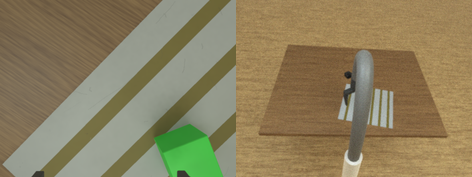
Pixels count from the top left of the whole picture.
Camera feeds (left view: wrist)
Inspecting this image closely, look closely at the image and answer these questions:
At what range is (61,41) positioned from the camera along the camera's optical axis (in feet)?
0.653

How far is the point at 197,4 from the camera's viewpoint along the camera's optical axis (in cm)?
19.6

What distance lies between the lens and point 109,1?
19.7 cm

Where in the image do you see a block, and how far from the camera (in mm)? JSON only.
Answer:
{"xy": [189, 154], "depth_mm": 165}

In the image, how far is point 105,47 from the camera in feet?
0.655

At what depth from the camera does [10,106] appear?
203 mm

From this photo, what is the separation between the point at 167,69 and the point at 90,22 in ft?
0.306

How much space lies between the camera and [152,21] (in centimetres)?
19.7

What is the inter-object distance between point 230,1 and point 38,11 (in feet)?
0.639

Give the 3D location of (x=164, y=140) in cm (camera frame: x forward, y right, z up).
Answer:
(18.7, 4.5, -5.0)

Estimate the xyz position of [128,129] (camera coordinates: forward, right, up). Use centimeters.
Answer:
(20.4, 1.1, -4.3)

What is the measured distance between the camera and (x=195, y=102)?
0.665ft

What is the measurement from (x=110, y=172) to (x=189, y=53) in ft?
0.489

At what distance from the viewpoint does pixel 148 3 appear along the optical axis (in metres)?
0.197

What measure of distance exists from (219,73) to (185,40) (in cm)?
4.9
